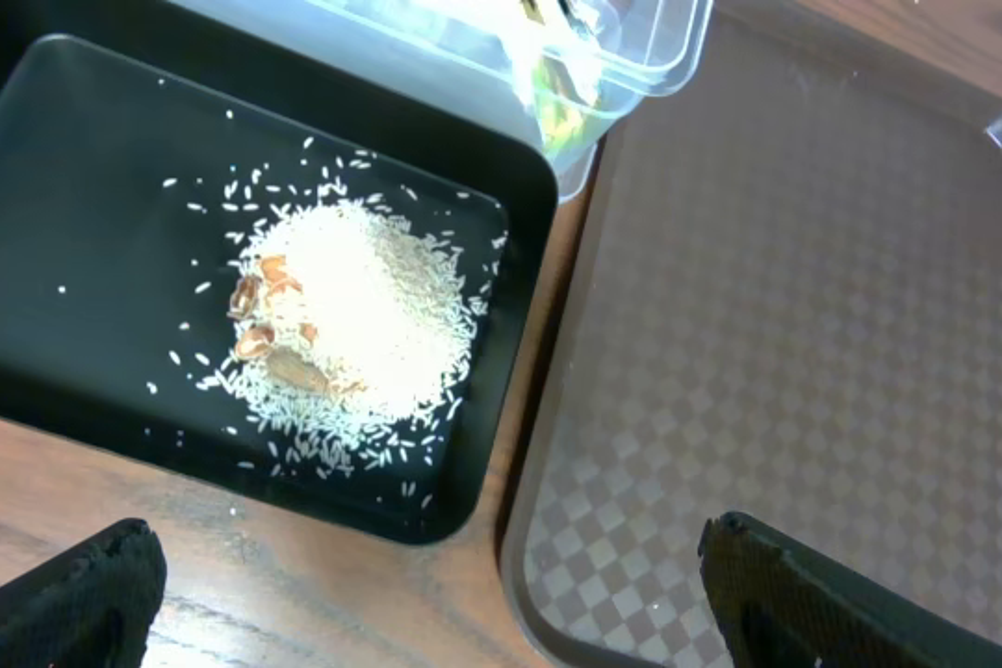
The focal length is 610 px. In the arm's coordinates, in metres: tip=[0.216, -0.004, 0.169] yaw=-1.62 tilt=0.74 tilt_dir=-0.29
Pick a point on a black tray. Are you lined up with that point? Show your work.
Black tray: pixel (25, 132)
Where the gripper would land if lowered straight down: (342, 516)
Error right in the picture ≈ -0.150 m
Error up in the picture ≈ 0.168 m
Picture right, in the arm's axes = (cos(yaw), sin(yaw)) = (cos(-1.62), sin(-1.62)) = (-0.049, -0.999)
Picture up, in the arm's axes = (-sin(yaw), cos(yaw)) = (0.999, -0.049)
Move = error right × picture right + error up × picture up = -0.150 × (-0.049, -0.999) + 0.168 × (0.999, -0.049) = (0.175, 0.142) m
Goal = tip + move = (0.216, -0.004) + (0.175, 0.142) = (0.391, 0.138) m
Distance to move = √(0.175² + 0.142²) = 0.225 m
Lined up (within 0.02 m)? 0.225 ≥ 0.02, so no
